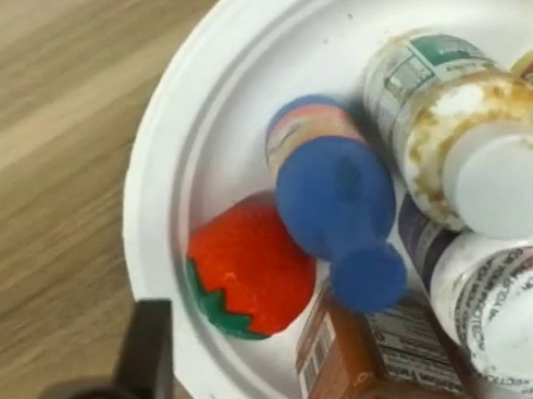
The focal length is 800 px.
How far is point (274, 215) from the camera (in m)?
0.261
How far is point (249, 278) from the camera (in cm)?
24.8
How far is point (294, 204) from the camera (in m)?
0.217
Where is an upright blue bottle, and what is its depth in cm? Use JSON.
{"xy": [332, 191], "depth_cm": 21.4}
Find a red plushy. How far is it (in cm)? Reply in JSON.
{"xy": [256, 267], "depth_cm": 24.9}
